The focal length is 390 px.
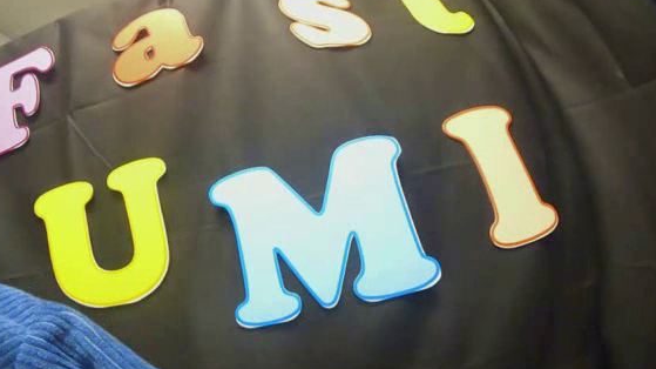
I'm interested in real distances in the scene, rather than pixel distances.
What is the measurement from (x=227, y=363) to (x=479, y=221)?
20.81 inches

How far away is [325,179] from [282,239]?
0.464ft

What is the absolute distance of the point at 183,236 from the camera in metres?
0.63

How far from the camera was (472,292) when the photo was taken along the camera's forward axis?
0.61 metres

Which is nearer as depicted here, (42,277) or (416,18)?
(42,277)

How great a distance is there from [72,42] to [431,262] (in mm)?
1008

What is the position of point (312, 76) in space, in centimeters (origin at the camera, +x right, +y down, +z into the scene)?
(-1.6, -24.3, 73.8)

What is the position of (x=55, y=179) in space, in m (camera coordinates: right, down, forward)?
(-0.581, -0.035, 0.667)

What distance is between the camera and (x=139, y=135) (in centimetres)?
70.2

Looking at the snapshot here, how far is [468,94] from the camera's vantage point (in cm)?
74.2

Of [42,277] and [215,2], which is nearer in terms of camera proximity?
[42,277]

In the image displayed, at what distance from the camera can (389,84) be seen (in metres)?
0.74

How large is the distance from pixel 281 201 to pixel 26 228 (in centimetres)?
57.3

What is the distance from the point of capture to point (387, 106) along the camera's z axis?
2.366ft

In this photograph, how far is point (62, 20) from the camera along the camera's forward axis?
79.1cm

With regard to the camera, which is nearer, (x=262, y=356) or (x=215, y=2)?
(x=262, y=356)

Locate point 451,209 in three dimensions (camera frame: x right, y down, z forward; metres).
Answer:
(0.226, 0.040, 0.657)

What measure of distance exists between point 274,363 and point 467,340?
348 mm

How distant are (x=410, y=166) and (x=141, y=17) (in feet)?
2.43

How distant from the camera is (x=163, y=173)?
674mm

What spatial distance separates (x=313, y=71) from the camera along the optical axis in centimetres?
74.4
